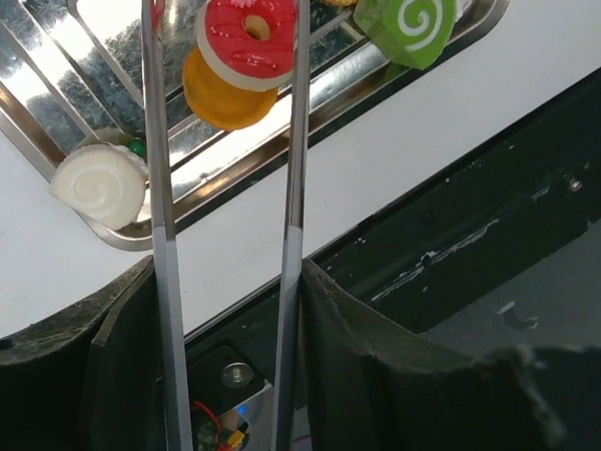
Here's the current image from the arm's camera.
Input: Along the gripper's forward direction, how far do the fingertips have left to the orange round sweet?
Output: Close to 0.149 metres.
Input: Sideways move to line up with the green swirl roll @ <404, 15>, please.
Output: Maybe 0.099 metres to the right.
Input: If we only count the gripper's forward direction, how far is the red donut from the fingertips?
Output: 0.174 metres forward.
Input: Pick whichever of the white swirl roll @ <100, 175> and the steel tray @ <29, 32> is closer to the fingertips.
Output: Looks like the white swirl roll.
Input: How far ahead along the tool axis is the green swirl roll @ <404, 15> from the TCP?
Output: 0.182 metres or so.
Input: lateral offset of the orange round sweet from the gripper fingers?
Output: 0.010 metres to the left to line up with the orange round sweet.
